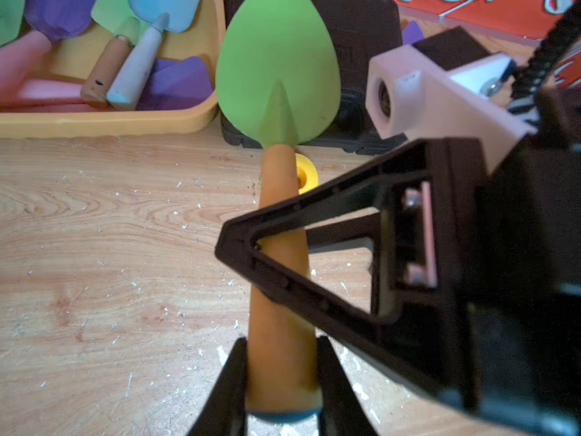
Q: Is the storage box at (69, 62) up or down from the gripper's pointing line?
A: Up.
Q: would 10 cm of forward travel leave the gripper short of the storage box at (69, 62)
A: Yes.
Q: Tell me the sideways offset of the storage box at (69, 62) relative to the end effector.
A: 23.7 cm to the left.
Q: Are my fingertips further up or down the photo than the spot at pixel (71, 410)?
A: Up.
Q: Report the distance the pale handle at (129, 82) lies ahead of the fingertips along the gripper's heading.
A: Around 21.7 cm.
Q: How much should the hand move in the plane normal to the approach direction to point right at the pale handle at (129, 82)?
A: 15.4 cm to the left / 8.5 cm up.
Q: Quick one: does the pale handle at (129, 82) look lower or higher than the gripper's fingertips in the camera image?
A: Higher.
